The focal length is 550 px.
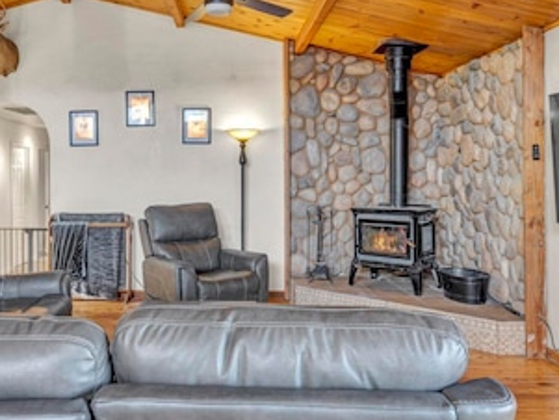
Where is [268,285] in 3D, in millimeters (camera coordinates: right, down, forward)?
(-134, 716, 5402)

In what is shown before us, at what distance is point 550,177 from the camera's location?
4.02 meters

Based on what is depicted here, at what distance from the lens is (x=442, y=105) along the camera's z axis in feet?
18.4

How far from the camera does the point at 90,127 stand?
18.8 ft

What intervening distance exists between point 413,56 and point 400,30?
0.50 m

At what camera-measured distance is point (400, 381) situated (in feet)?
3.99

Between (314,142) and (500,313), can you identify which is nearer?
(500,313)

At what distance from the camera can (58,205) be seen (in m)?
5.75

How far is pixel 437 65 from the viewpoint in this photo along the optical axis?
5412 millimetres

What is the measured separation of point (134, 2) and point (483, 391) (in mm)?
5419

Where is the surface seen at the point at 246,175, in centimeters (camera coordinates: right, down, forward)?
(-38, -38, 589)

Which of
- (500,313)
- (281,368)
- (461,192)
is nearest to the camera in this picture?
(281,368)

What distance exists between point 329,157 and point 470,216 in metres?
1.48

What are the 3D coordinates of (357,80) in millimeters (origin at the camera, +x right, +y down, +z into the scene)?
(781, -1351, 5781)

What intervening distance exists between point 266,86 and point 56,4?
2501 millimetres

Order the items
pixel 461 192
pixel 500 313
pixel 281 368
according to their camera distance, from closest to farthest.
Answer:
pixel 281 368
pixel 500 313
pixel 461 192

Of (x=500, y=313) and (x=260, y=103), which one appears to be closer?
(x=500, y=313)

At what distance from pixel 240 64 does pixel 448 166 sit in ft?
7.68

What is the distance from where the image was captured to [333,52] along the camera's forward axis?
5769 millimetres

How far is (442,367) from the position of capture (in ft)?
4.04

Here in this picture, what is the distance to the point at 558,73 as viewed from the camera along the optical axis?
3.86 m

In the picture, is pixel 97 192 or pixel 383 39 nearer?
pixel 383 39

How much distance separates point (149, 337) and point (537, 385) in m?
3.16
